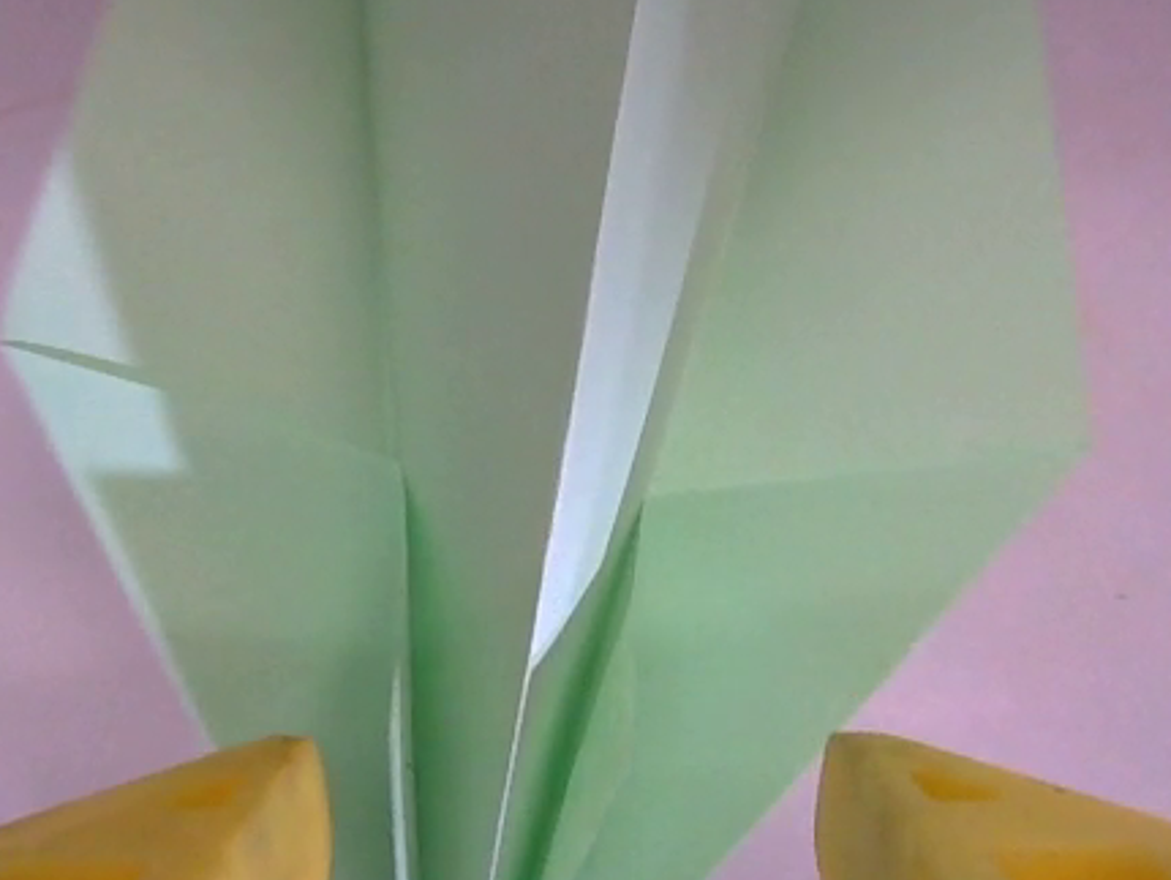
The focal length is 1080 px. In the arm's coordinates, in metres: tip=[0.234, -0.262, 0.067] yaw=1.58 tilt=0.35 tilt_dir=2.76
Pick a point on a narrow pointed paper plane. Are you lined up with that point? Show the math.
Narrow pointed paper plane: pixel (499, 284)
Spot straight below the gripper: (527, 635)
Gap right in the image ≈ -0.002 m
Gap up in the image ≈ 0.043 m
Image right, in the arm's axes = (cos(yaw), sin(yaw)) = (cos(1.58), sin(1.58)) = (-0.009, 1.000)
Image up, in the arm's axes = (-sin(yaw), cos(yaw)) = (-1.000, -0.009)
Move = gap right × image right + gap up × image up = -0.002 × (-0.009, 1.000) + 0.043 × (-1.000, -0.009) = (-0.043, -0.002) m
Goal = tip + move = (0.234, -0.262) + (-0.043, -0.002) = (0.191, -0.264) m
Distance to move = √((-0.043)² + (-0.002)²) = 0.043 m
Lined up (within 0.02 m)? 0.043 ≥ 0.02, so no
